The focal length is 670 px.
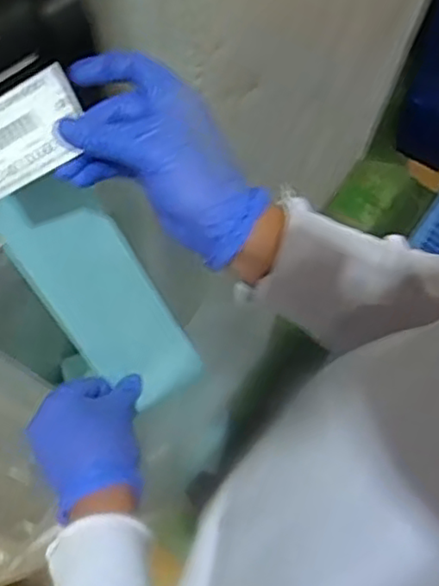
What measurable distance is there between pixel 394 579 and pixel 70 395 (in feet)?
0.968

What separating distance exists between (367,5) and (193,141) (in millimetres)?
1092

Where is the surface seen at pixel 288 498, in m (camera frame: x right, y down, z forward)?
(0.029, 0.086, 0.281)

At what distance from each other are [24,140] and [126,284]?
0.525 feet

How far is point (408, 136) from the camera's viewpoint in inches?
68.13

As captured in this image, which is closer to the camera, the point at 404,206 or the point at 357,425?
the point at 357,425

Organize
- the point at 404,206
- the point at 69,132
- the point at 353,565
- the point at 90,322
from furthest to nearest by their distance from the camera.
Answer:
the point at 404,206 → the point at 90,322 → the point at 69,132 → the point at 353,565

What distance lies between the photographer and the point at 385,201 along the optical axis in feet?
5.213

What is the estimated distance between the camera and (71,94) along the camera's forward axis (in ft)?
1.240

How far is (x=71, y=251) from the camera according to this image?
1.567ft

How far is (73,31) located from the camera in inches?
15.90

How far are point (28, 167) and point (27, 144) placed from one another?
0.51 inches

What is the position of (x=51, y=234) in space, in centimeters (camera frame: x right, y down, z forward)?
(-11.8, -4.1, 46.4)

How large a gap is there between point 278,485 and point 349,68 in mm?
1301

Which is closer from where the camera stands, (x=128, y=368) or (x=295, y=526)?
(x=295, y=526)

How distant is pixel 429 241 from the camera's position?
1.613 m

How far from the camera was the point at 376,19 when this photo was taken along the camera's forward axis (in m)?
1.345

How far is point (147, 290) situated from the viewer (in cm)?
51.4

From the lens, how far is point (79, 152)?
0.382m

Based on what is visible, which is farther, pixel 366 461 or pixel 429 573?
pixel 366 461

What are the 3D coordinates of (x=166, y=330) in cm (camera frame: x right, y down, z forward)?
(-4.2, 3.0, 52.8)

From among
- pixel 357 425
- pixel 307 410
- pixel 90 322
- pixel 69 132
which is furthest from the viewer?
pixel 90 322
